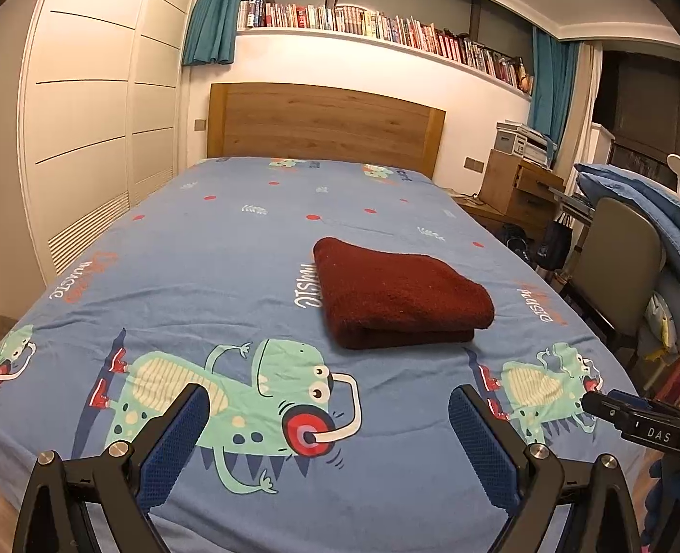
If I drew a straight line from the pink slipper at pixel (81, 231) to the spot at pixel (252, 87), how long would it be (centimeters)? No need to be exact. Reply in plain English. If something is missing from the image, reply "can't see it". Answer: can't see it
